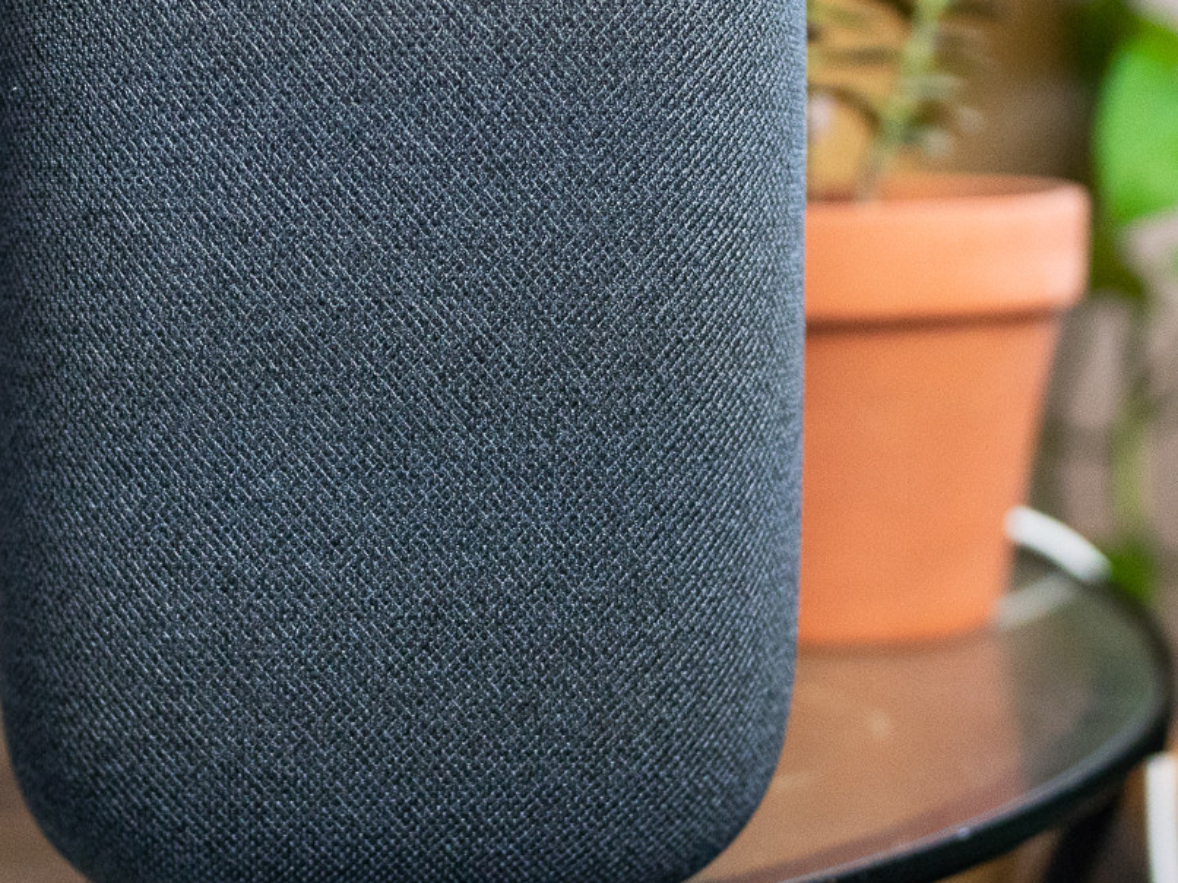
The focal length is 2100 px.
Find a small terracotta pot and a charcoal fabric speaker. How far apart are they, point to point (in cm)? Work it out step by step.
Small terracotta pot: at (925, 393), depth ≈ 41.9 cm
Charcoal fabric speaker: at (393, 317), depth ≈ 27.4 cm
Offset across the image ≈ 10.7 cm
Depth offset = 41.9 - 27.4 = 14.5 cm
Straight-line distance = √(offset across the image² + depth offset²) = √(10.7² + 14.5²) = 18.0 cm
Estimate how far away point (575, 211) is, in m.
0.27
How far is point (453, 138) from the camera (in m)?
0.27
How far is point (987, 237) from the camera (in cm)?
41.6
